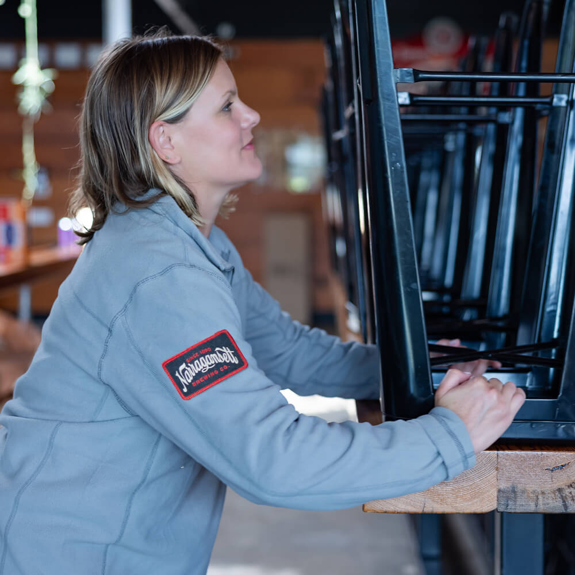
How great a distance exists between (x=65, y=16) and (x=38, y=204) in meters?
1.94

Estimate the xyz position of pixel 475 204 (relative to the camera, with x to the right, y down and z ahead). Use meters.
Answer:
(0.40, -0.18, 1.50)

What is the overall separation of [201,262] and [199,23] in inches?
254

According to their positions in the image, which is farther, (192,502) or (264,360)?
(264,360)

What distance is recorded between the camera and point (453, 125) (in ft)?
5.62

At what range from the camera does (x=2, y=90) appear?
7258 mm

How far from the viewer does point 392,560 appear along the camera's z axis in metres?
2.29

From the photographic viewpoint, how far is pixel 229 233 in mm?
7285

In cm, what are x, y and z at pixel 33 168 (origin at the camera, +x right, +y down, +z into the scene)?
(-255, -119, 696)

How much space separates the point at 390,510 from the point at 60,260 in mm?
3469

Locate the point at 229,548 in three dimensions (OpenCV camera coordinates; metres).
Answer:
(-0.20, 0.89, 2.37)

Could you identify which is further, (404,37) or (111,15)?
(404,37)

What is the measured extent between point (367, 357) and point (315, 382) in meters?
0.12

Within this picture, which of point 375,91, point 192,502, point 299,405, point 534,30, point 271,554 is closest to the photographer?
point 375,91

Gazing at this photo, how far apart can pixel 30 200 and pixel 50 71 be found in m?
1.36

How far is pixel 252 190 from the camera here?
7.28 m

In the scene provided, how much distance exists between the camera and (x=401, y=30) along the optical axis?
6.63 metres

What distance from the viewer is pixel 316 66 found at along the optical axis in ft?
23.5

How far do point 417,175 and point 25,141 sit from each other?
17.2 feet

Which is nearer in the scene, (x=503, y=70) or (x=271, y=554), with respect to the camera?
(x=503, y=70)

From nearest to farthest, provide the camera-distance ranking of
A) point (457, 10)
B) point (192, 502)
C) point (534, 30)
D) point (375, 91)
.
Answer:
point (375, 91), point (192, 502), point (534, 30), point (457, 10)

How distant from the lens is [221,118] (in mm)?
1049

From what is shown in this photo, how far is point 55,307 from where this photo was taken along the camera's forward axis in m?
0.96
